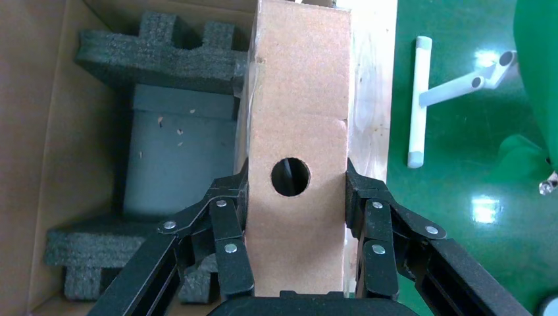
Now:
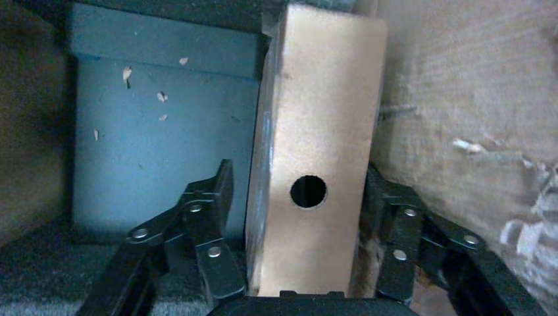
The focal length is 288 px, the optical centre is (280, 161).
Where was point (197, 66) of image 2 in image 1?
[200, 114]
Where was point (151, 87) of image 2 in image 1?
[173, 126]
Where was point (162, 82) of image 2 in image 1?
[180, 123]
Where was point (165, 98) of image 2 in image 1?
[181, 132]
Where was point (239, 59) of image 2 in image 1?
[224, 109]
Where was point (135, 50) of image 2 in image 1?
[165, 106]
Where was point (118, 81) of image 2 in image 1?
[155, 124]
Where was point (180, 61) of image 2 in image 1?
[190, 111]
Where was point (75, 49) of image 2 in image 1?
[133, 107]
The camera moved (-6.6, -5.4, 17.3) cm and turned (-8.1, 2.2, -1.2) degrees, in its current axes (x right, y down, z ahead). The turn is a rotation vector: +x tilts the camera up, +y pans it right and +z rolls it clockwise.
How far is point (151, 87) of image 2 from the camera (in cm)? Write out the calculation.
Match in image 1: (173, 126)
Lens distortion: small
With the camera's turn undone = (173, 126) rotated by (8.1, -2.2, 1.2) degrees = (158, 80)
Parallax in x = 158 − 151 = 7 px, too small to triangulate
Depth ≈ 26.7 cm
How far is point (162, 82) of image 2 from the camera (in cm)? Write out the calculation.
Match in image 1: (180, 123)
Lens distortion: small
With the camera's turn undone = (180, 123) rotated by (8.1, -2.2, 1.2) degrees = (165, 77)
Parallax in y = 77 − 82 = -5 px, too small to triangulate
Depth ≈ 26.8 cm
